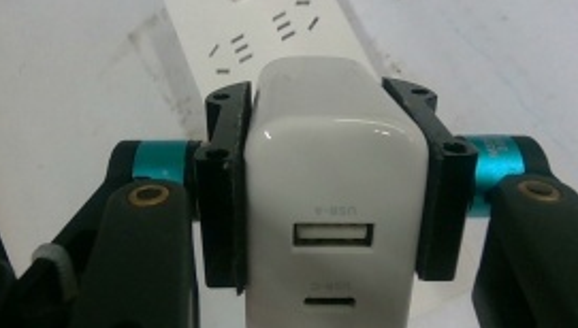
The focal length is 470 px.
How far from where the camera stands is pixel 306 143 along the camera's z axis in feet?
0.258

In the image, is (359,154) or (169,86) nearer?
(359,154)

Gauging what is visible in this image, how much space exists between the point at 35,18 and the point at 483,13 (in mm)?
299

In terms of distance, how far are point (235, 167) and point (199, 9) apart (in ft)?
0.656

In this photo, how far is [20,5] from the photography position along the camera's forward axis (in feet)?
1.087

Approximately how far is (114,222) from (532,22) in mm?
243

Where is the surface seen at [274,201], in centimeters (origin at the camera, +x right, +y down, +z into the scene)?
(-0.3, 0.7, 8.3)

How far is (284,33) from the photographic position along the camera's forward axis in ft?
0.790

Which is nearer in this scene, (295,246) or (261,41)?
(295,246)

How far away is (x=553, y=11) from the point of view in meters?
0.238

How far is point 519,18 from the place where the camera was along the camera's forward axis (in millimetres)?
242

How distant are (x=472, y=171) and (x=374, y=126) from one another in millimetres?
21

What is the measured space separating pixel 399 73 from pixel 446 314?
125mm

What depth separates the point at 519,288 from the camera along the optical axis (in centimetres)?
7.0

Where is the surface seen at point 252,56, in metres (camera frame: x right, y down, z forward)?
(-0.019, -0.057, 0.243)

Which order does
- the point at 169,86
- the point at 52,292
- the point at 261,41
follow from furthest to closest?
the point at 169,86, the point at 261,41, the point at 52,292

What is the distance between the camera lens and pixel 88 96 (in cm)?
30.0

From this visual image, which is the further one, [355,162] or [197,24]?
[197,24]

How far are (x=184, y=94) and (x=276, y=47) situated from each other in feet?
0.241

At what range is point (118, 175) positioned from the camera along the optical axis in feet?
0.291

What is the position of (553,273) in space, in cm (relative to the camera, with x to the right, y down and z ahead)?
(3.4, 1.4, 6.0)

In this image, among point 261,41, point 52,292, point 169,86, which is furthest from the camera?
point 169,86

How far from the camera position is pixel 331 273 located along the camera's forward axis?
0.290 ft
